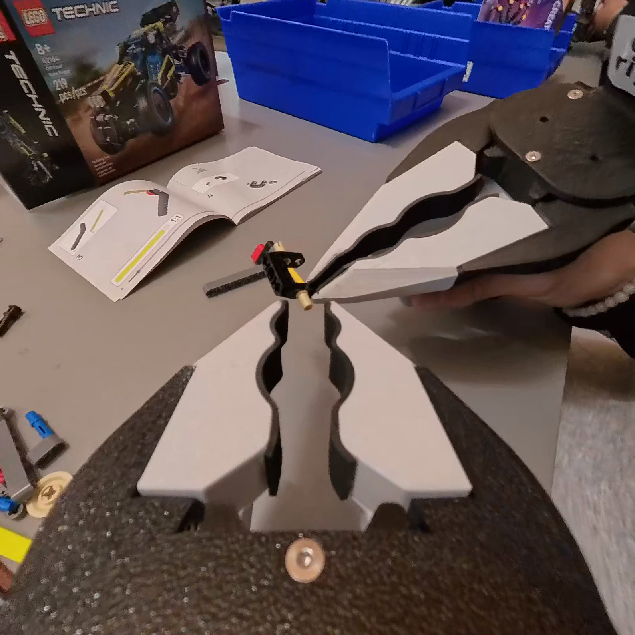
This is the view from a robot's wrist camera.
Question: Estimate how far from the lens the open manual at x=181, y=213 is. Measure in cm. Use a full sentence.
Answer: The z-distance from the camera to the open manual at x=181, y=213 is 27.4 centimetres.

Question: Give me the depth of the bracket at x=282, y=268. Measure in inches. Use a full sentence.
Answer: The bracket at x=282, y=268 lies at roughly 6.0 inches from the camera.

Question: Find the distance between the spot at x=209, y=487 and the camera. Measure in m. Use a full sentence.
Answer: From where the picture was taken, the spot at x=209, y=487 is about 0.061 metres away.

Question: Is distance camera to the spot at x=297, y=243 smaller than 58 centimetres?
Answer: yep

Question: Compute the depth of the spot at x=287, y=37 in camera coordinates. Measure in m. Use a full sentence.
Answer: In this image, the depth of the spot at x=287, y=37 is roughly 0.423 metres.

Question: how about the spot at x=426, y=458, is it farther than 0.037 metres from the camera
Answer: yep

